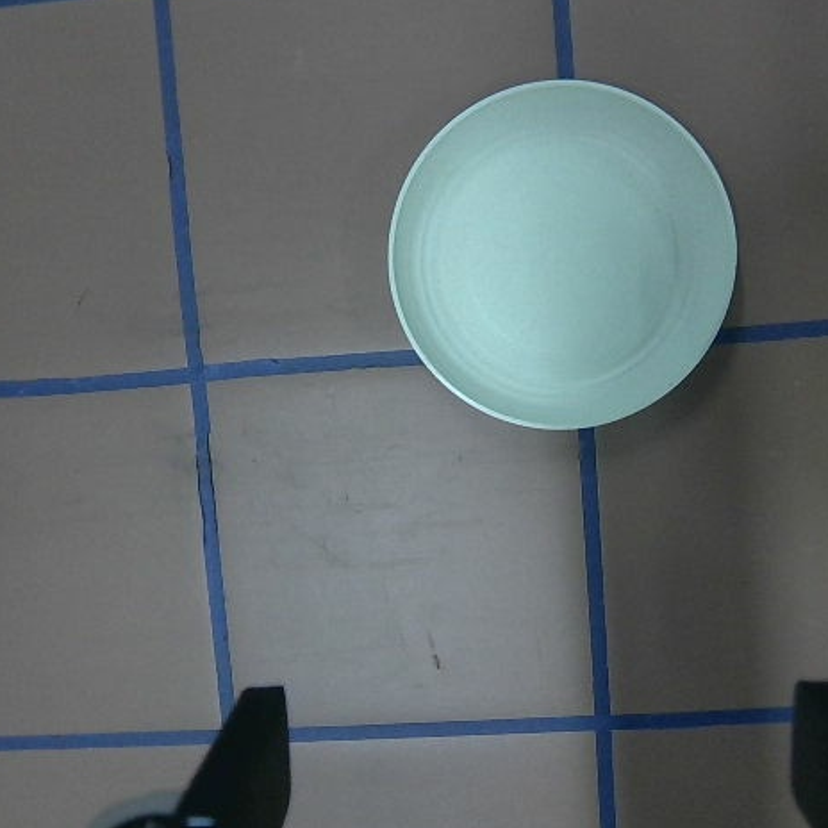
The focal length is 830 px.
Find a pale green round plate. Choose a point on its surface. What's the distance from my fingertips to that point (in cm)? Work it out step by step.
Where the fingertips would meet: at (534, 705), depth ≈ 16.0 cm
Pale green round plate: at (563, 227), depth ≈ 49.5 cm
Ahead = object depth - fingertip depth = 49.5 - 16.0 = 33.5 cm
Right of the fingertips ≈ 4.3 cm
Down from the fingertips ≈ -16.6 cm
Distance = sqrt(ahead^2 + right^2 + down^2) = sqrt(33.5^2 + 4.3^2 + (-16.6)^2) = 37.6 cm
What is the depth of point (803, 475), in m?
0.501
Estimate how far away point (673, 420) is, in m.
0.503
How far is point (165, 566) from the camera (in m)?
0.530
